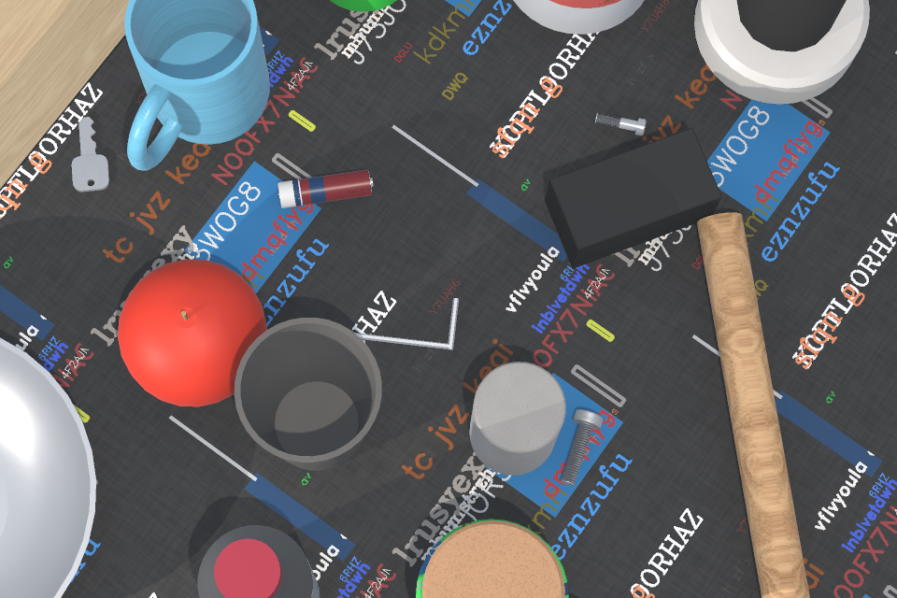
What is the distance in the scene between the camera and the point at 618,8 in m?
1.15

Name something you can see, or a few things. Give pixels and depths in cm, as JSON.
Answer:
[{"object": "hex key", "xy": [421, 342], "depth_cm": 113.4}, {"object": "cylinder", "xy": [517, 418], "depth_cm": 104.9}]

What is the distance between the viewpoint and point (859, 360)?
1139mm

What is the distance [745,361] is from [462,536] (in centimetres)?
19.8

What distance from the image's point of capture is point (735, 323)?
111.6 cm

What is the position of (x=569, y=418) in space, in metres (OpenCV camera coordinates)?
(0.065, 0.064, 1.129)

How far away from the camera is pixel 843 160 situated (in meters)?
1.16

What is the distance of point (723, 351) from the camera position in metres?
1.12

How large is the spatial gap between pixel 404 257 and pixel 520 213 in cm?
6.9

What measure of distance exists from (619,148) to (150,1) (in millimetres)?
268

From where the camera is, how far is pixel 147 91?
1.12m

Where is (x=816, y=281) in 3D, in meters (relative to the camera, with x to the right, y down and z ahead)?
(0.200, -0.009, 1.148)

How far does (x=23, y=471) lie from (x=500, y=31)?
1.166 ft

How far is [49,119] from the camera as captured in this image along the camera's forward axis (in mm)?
2034

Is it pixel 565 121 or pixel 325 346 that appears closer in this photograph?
pixel 325 346

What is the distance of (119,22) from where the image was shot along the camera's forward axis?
6.751 feet

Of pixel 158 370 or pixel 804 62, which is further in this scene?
pixel 804 62
